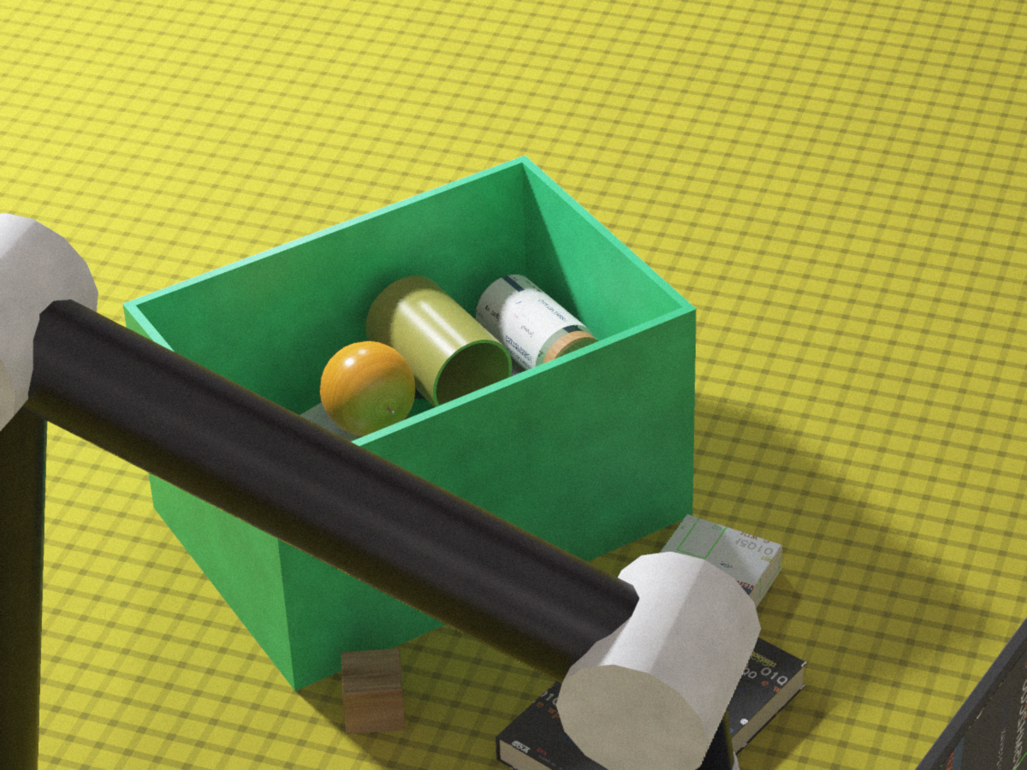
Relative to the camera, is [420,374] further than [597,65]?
No

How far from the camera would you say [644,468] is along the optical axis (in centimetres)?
219.6

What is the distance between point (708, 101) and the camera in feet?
9.038

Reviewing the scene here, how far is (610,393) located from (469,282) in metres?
0.259

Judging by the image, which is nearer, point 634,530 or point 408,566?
point 408,566

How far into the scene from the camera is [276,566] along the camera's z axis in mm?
2041

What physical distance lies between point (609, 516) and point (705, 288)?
376 mm

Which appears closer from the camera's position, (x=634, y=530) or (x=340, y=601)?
(x=340, y=601)

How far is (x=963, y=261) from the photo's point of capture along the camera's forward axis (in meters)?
2.529

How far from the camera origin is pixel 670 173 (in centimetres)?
265.6

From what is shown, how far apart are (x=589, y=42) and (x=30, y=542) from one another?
1.446m

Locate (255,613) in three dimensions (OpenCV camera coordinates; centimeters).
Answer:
(-20.6, 18.3, 213.4)

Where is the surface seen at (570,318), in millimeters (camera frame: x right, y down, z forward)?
(48, -56, 2245)

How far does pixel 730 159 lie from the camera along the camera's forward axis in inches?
105.18

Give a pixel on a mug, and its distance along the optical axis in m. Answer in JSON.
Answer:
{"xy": [436, 340], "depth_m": 2.191}

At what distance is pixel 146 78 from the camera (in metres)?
2.820

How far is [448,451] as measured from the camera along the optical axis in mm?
2060

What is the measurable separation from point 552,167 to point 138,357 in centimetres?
129.9

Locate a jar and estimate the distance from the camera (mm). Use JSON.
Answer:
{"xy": [530, 322], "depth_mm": 2246}
